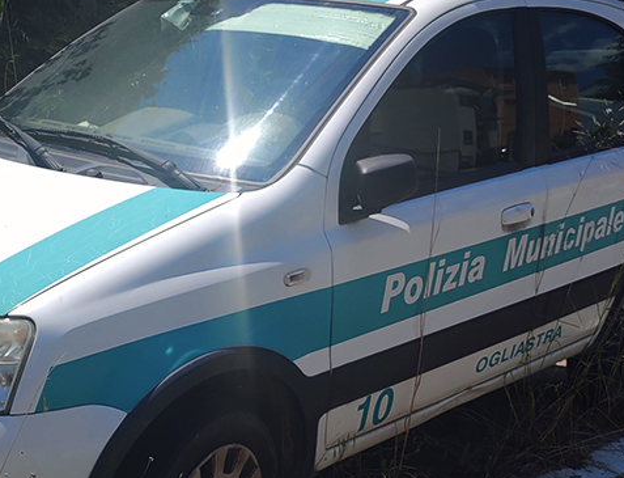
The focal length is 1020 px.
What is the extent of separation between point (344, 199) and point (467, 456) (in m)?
1.56

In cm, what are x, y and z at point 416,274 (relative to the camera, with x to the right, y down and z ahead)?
(34, 12, 347)

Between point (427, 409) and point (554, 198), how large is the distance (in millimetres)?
998

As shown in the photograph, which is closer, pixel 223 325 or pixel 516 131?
pixel 223 325

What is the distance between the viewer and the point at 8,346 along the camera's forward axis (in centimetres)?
247

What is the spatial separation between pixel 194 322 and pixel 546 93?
2.00m

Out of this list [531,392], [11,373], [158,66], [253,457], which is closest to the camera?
[11,373]

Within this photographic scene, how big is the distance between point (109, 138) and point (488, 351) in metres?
1.63

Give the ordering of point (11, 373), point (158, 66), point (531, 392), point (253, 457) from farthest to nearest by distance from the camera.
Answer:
point (531, 392)
point (158, 66)
point (253, 457)
point (11, 373)

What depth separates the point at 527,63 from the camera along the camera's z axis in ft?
13.4

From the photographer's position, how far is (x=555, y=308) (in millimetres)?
4250

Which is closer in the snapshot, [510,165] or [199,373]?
[199,373]

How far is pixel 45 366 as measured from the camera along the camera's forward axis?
2466 mm

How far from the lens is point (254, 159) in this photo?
3168 mm

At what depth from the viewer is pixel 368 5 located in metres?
3.73

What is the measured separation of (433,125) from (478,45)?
16.8 inches

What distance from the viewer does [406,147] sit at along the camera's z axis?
140 inches

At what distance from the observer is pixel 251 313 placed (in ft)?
9.53

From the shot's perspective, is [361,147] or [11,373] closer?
[11,373]

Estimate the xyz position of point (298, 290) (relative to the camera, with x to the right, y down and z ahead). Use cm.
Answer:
(-4, 15, 304)

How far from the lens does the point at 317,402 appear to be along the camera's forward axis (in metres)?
3.17

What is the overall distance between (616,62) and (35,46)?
3989 mm

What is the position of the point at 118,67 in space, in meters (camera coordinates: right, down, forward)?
(-0.73, -0.65, 3.79)
